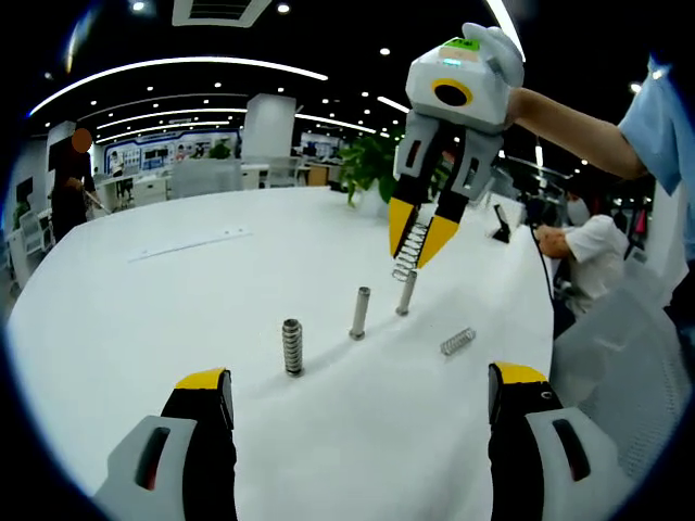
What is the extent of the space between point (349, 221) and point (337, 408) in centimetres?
53.7

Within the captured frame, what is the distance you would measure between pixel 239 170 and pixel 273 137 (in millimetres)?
4095

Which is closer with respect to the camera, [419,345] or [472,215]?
[419,345]

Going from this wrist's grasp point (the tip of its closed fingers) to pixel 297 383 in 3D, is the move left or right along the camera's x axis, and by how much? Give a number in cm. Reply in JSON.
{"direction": "left", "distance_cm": 5.5}

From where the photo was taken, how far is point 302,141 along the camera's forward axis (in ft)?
17.413

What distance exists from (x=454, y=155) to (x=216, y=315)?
0.304 metres

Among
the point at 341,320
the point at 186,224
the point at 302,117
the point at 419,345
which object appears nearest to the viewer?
the point at 419,345

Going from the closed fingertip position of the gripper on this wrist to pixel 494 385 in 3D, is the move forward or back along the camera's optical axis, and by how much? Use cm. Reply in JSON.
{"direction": "back", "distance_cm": 3.3}

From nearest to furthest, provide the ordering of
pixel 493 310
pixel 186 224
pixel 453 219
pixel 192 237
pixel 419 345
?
pixel 453 219, pixel 419 345, pixel 493 310, pixel 192 237, pixel 186 224

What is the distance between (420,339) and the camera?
0.247m

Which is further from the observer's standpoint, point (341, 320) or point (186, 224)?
point (186, 224)

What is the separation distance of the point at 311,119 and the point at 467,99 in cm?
646.0

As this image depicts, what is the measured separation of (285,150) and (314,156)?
89.6 centimetres

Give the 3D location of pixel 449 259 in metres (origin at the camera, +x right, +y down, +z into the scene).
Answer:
(0.203, -0.010, 0.484)

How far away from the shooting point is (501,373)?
0.084 m

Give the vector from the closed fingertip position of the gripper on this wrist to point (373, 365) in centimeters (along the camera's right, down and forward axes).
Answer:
(1.2, 3.8, 9.1)

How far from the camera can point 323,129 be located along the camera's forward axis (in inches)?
214.71

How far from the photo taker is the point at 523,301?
1.165 feet

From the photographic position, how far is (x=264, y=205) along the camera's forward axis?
27.99 inches

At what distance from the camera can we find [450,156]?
189 mm

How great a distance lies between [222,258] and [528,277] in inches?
26.65

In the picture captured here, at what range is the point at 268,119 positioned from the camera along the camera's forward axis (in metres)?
4.158

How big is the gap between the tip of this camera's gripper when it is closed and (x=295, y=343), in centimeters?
7.2

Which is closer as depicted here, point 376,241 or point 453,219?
point 453,219

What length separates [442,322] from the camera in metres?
0.279

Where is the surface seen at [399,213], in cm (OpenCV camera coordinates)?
(3.4, -4.2, 18.4)

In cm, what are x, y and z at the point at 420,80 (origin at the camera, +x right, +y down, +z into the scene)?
(4.3, -12.5, 11.6)
